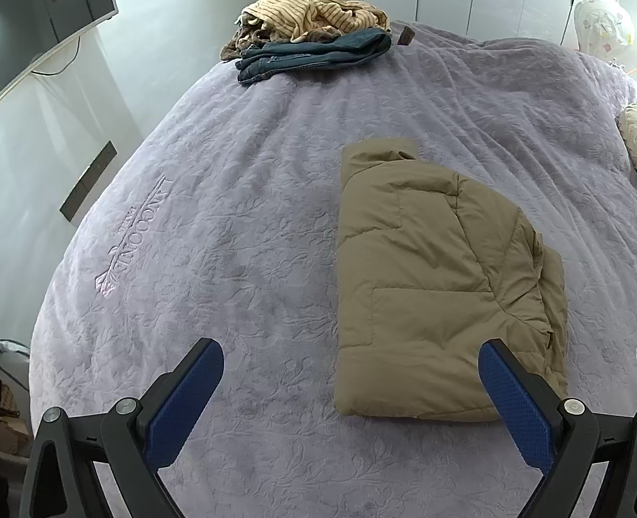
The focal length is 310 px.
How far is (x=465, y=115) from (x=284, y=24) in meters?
0.633

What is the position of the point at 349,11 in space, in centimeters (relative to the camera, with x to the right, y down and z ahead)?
(8.5, -88.6, 84.2)

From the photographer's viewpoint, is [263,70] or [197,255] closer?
[197,255]

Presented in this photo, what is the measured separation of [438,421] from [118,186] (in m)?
0.713

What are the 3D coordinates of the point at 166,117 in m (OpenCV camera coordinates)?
(-0.417, -0.371, 0.695)

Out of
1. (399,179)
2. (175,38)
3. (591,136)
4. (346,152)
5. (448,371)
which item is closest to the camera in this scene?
(448,371)

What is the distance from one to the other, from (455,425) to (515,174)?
506 mm

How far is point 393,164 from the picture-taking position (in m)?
0.372

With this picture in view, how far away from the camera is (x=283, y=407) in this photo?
34.3 centimetres

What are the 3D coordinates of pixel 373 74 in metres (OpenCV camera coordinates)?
(0.139, -0.503, 0.723)

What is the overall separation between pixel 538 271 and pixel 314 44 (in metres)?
0.808

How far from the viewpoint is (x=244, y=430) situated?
328mm

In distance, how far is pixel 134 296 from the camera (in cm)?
43.3

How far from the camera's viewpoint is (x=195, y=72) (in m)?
1.656

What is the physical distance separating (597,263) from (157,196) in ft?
2.790

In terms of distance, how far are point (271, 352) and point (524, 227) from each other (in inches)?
13.87

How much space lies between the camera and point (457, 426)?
11.87 inches

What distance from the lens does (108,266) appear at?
453mm

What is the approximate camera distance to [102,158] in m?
1.168

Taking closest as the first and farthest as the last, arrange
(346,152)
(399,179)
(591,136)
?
(399,179)
(346,152)
(591,136)

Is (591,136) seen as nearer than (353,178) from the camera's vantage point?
No

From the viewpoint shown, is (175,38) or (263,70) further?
(175,38)

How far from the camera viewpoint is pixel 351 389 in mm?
280
